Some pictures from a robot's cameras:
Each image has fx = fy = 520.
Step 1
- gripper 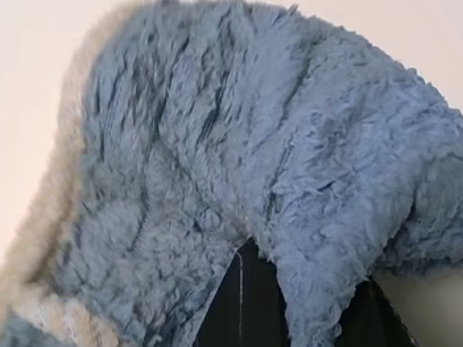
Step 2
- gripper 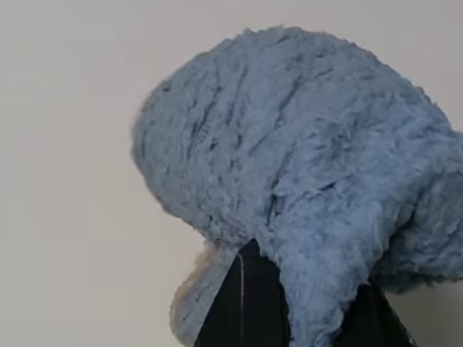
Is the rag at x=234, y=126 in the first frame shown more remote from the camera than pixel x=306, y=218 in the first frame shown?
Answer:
Yes
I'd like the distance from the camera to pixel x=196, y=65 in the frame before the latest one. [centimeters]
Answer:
12.7
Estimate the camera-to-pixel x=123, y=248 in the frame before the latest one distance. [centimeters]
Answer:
12.4
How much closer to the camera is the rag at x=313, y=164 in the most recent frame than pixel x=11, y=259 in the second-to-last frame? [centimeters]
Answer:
2.9
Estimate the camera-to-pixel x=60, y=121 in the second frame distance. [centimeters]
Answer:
32.3
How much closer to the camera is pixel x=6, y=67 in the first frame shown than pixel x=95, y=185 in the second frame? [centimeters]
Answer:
13.1
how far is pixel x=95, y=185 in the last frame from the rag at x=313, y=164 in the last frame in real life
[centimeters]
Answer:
21.2
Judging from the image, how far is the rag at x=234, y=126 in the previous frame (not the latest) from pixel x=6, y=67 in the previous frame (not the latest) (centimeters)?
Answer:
8.5
